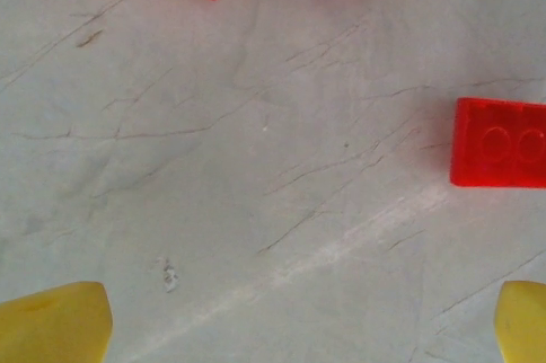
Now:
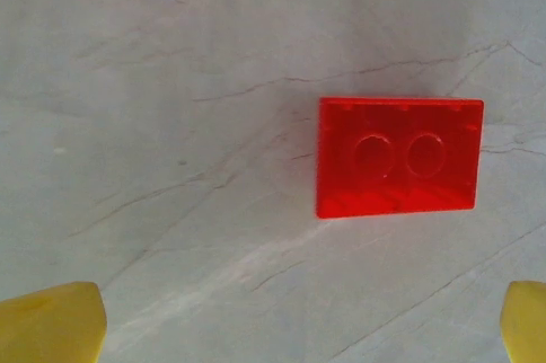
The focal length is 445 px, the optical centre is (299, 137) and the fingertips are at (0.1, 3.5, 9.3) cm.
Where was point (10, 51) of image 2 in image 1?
[239, 54]
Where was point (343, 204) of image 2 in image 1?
[473, 177]
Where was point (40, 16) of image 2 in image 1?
[261, 30]
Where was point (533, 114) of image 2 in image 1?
out of view
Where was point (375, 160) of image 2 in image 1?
[494, 147]
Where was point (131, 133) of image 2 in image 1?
[313, 120]
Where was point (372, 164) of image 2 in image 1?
[493, 150]
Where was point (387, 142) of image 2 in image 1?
[506, 134]
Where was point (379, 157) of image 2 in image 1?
[498, 145]
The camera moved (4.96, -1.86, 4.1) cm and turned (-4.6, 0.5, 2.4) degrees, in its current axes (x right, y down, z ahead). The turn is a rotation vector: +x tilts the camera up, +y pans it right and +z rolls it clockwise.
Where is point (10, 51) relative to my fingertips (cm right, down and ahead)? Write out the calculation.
Match in image 1: (239, 54)
Lens distortion: small
Corrected for the turn = (239, 54) rotated by (4.6, -0.5, -2.4) degrees = (230, 19)
Shift in x = 230 − 10 = 220 px
Pixels from centre = 230 − 299 = -69 px
Depth = (focal length × move right − pixels from centre × move ahead) ÷ shift = (445 × 4.96 − (-69) × 4.1) ÷ 220 = (2207.2 − (-282.9)) ÷ 220 = 2490.1 ÷ 220 = 11.3 cm
Right of the camera = (x − centre x) × depth ÷ focal length = (10 − 299) × 11.3 ÷ 445 = -7.3 cm
Down from the camera = (y − centre y) × depth ÷ focal length = (51 − 137) × 11.3 ÷ 445 = -2.2 cm
From the fingertips = (right, down, depth) − fingertips = (-7.3, -2.2, 11.3) − (0.1, 3.5, 9.3) = (-7.4, -5.7, 2.0) cm
Between the fingers? no
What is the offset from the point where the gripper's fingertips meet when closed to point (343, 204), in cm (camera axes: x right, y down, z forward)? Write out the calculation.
Match in image 1: (473, 177)
Lens distortion: small
Corrected for the turn = (473, 177) rotated by (4.6, -0.5, -2.4) degrees = (469, 134)
Shift in x = 469 − 343 = 126 px
Pixels from centre = 469 − 299 = 170 px
Depth = (focal length × move right − pixels from centre × move ahead) ÷ shift = (445 × 4.96 − 170 × 4.1) ÷ 126 = (2207.2 − 697) ÷ 126 = 1510.2 ÷ 126 = 12.0 cm
Right of the camera = (x − centre x) × depth ÷ focal length = (343 − 299) × 12.0 ÷ 445 = 1.2 cm
Down from the camera = (y − centre y) × depth ÷ focal length = (204 − 137) × 12.0 ÷ 445 = 1.8 cm
From the fingertips = (right, down, depth) − fingertips = (1.2, 1.8, 12.0) − (0.1, 3.5, 9.3) = (1.1, -1.7, 2.7) cm
Between the fingers? no
